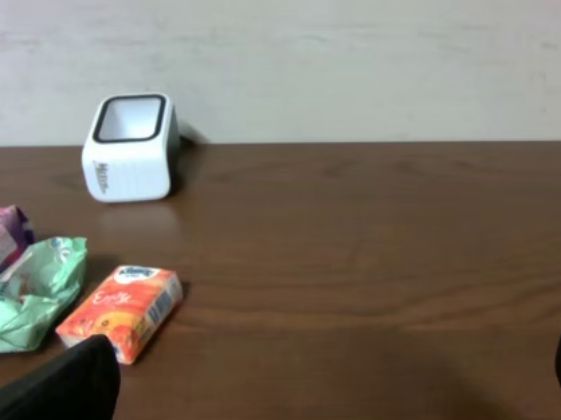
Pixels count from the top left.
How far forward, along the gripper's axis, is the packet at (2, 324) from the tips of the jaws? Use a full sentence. Projected onto the approach axis, the distance from the fingertips to the packet at (2, 324) comes to 15.0 cm.
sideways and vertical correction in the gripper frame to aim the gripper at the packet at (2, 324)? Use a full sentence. To line the gripper up with the packet at (2, 324) in its own frame, it should move 21.3 cm left and 11.3 cm down.
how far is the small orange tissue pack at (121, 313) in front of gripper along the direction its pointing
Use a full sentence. In the pointing direction, the distance still to close between the jaws and the small orange tissue pack at (121, 313) is 16.6 cm.
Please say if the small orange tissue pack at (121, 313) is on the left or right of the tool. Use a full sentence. To center on the small orange tissue pack at (121, 313), the arm must translate left.
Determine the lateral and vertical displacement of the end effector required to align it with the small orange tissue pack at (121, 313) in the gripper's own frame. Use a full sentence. To line the gripper up with the small orange tissue pack at (121, 313) in its own frame, it should move 14.1 cm left and 11.6 cm down.
